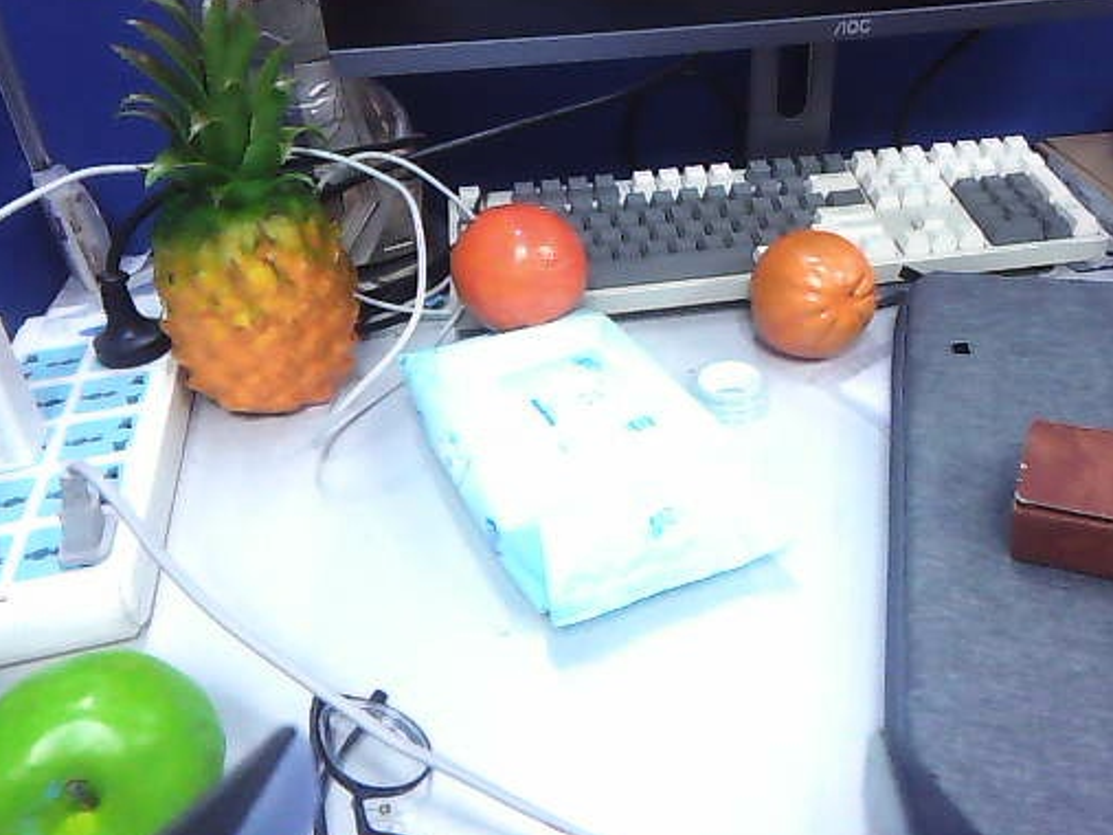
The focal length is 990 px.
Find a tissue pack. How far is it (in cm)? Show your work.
Position in the image: (585, 460)
Opposite edges: (461, 500), (710, 414)
Span in the image = sqrt((710 - 461)**2 + (500 - 414)**2) = 263 px
Actual span ~ 12.6 cm
Distance = focal length * actual span / span in the image = 990 * 12.6 / 263 = 47.4 cm
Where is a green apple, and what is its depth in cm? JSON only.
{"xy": [80, 761], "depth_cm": 31.1}
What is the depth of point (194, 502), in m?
0.506
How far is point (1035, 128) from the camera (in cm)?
82.7
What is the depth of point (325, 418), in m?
0.561
